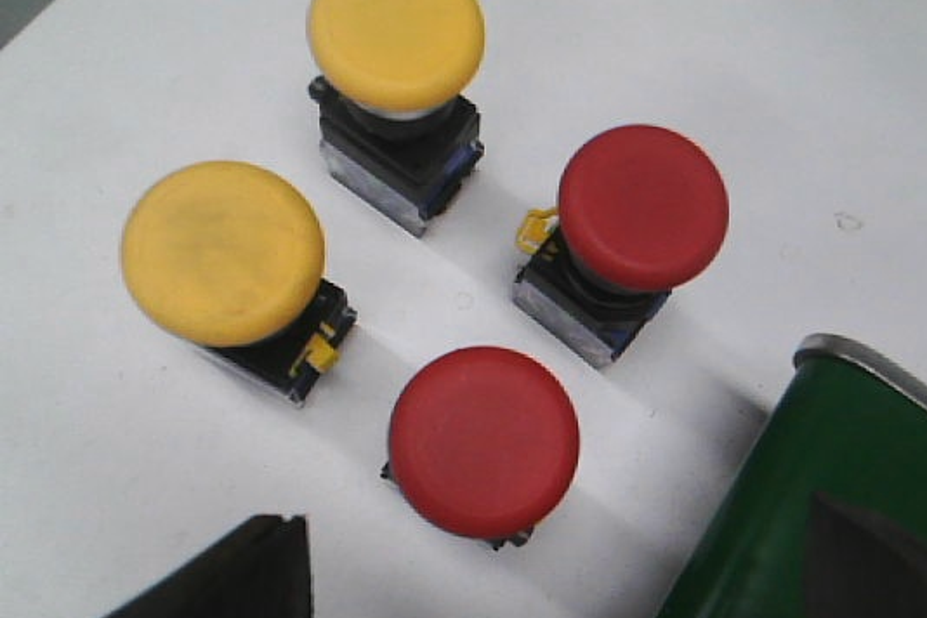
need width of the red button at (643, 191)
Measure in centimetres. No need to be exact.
4
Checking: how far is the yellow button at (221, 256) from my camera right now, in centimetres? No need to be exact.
17
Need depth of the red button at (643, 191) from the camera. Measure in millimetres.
186
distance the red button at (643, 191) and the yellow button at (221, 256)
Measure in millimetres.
88
